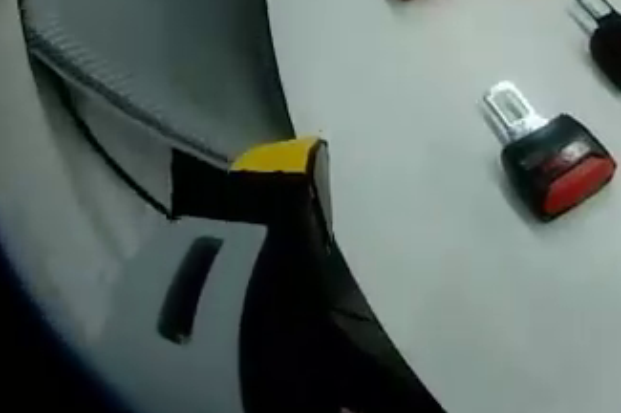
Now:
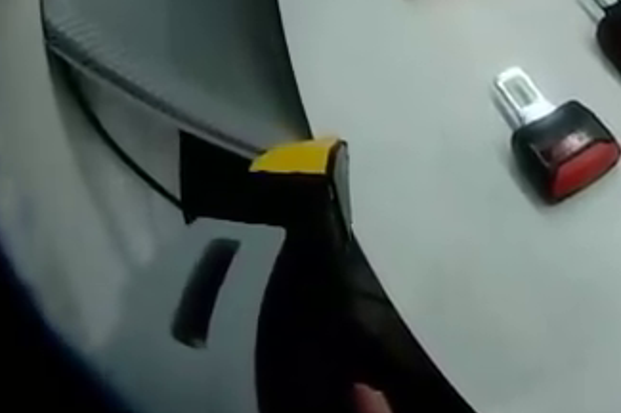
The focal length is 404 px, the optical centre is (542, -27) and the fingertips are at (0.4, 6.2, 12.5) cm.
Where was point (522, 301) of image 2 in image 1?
[516, 320]
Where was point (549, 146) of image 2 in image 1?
[541, 161]
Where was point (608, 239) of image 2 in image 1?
[605, 255]
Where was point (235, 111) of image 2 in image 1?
[225, 126]
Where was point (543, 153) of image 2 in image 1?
[535, 169]
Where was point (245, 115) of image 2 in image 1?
[234, 129]
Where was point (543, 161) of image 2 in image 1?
[535, 177]
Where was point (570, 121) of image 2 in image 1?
[562, 135]
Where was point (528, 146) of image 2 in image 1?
[519, 162]
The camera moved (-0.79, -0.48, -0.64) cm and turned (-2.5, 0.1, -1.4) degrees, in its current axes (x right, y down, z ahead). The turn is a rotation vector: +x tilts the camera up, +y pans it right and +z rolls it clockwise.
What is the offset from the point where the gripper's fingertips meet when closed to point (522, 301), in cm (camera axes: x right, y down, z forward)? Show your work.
In image 1: (516, 320)
Lens distortion: too large to triangulate
Depth by eye ≈ 16.1 cm
Right of the camera ≈ -1.0 cm
Down from the camera ≈ 17.3 cm
Offset = (right, down, depth) - fingertips = (-1.0, 17.3, 16.1) - (0.4, 6.2, 12.5) = (-1.4, 11.1, 3.6) cm
Between the fingers? no
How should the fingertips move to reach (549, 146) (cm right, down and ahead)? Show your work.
In image 1: (541, 161)
Lens distortion: too large to triangulate
Depth by eye ≈ 21.0 cm
Right of the camera ≈ 0.4 cm
Down from the camera ≈ 9.6 cm
Offset = (right, down, depth) - fingertips = (0.4, 9.6, 21.0) - (0.4, 6.2, 12.5) = (0.0, 3.4, 8.5) cm
Between the fingers? no
